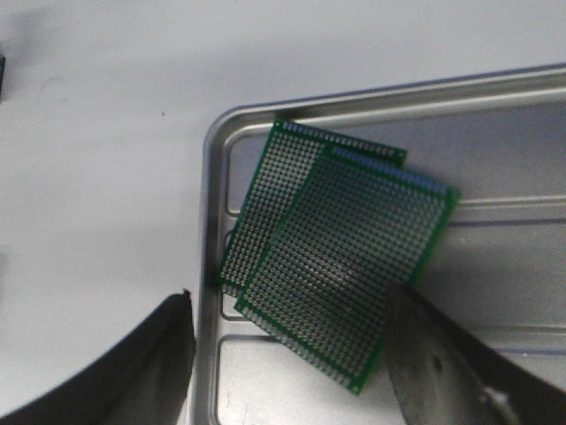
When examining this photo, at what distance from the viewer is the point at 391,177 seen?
165 millimetres

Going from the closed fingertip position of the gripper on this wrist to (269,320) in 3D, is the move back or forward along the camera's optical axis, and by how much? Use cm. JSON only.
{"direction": "forward", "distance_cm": 5.0}

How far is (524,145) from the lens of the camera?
0.154 meters

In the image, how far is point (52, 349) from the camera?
20.0cm

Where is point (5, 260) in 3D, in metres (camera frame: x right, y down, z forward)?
(-0.141, 0.029, 0.220)

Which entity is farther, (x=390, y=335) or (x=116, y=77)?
(x=116, y=77)

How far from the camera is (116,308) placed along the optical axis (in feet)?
0.639

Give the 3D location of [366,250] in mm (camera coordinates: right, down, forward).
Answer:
(30, 18, 163)

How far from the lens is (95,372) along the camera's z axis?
7.9 cm

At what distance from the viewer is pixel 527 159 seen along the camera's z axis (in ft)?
0.503

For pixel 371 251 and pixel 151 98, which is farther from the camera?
pixel 151 98

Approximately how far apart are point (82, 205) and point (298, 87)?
11.9 cm

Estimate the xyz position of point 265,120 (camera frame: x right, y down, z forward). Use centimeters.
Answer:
(-0.9, -3.6, 18.7)

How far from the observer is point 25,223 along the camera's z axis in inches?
8.70

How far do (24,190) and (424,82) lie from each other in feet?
0.661

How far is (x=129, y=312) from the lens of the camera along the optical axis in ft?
0.631

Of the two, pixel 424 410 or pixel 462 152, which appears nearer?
pixel 424 410

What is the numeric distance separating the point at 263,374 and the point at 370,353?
0.043 m

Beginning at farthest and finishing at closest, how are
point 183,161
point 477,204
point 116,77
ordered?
point 116,77 > point 183,161 > point 477,204

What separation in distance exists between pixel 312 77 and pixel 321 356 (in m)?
0.114

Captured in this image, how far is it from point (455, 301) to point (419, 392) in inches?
2.52

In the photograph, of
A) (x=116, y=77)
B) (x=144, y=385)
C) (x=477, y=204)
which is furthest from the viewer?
(x=116, y=77)

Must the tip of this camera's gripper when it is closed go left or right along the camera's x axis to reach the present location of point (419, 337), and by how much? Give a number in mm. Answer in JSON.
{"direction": "right", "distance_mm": 28}

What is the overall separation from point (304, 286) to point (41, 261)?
13.4 cm

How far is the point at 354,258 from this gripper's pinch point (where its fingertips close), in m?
0.054

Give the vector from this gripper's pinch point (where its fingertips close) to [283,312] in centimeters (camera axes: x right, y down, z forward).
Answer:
(-0.2, 1.0, 5.0)

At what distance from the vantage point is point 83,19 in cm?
23.9
